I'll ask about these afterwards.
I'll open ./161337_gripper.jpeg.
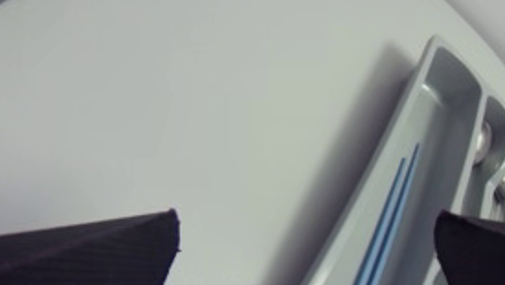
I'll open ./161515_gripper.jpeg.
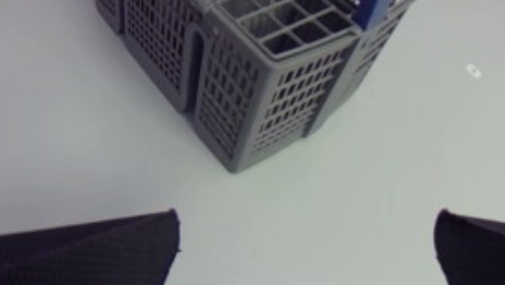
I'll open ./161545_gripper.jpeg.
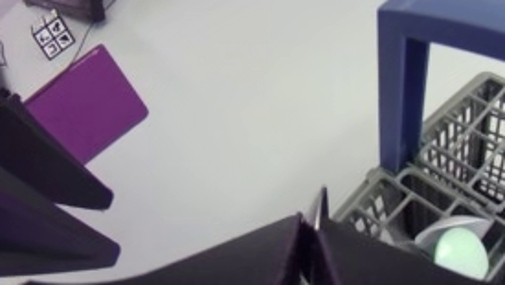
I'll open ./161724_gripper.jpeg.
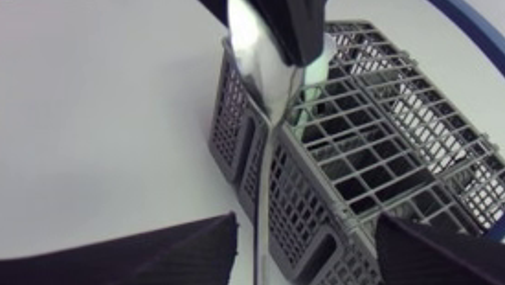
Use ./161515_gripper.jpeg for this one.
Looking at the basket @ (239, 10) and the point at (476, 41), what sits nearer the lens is the basket @ (239, 10).
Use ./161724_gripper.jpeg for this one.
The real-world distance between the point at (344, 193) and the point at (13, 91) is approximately 0.34 m.
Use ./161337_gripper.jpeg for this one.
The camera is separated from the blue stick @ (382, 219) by 0.35 m.
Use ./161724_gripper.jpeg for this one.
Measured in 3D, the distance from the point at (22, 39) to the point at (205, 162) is 0.27 m.
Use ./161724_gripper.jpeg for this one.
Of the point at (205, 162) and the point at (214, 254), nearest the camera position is the point at (214, 254).
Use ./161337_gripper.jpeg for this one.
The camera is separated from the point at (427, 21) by 0.55 m.
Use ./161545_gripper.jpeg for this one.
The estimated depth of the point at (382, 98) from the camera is 0.14 m.
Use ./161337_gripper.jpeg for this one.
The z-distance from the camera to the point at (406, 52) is 0.48 m.
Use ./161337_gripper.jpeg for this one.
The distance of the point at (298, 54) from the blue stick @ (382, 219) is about 0.18 m.
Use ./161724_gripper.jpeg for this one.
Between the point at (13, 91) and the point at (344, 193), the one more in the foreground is the point at (344, 193).
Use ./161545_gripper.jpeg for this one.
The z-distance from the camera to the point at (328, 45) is 0.45 m.
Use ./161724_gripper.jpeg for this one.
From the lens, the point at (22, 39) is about 0.43 m away.
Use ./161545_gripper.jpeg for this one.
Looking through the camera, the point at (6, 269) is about 0.14 m away.
